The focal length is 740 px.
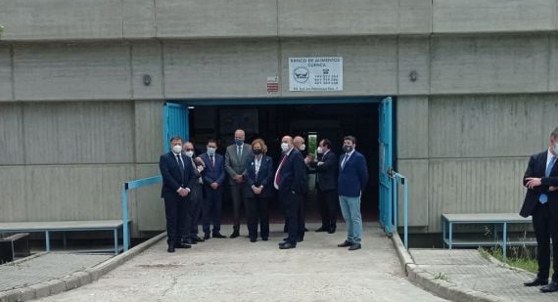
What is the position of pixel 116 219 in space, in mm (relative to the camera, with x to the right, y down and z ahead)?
(-3155, 1352, 14619)

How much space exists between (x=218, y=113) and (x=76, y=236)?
227 inches

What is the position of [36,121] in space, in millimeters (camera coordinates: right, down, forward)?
(-4676, -551, 14731)

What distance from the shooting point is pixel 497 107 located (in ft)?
45.7

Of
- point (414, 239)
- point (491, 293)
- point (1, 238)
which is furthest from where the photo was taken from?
point (414, 239)

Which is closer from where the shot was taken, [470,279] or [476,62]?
[470,279]

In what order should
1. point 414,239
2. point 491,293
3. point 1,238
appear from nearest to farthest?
point 491,293, point 1,238, point 414,239

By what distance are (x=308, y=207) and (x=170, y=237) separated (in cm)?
682

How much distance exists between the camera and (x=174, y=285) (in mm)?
9495

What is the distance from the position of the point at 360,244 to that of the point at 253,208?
2.08 m

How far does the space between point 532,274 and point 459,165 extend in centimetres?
498

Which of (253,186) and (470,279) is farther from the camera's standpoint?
(253,186)

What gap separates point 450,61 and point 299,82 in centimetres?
289

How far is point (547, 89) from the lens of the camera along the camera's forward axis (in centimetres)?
1365

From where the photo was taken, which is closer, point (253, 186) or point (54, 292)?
point (54, 292)

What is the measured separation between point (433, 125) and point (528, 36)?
241 centimetres

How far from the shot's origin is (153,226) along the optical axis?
1465 centimetres

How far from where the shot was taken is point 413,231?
14.2 meters

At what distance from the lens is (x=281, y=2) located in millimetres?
13850

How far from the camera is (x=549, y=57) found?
13.6m

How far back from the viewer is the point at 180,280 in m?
9.81

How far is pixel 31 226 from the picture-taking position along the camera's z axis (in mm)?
14111

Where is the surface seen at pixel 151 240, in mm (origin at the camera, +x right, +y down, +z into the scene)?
(-2261, 1610, 13216)
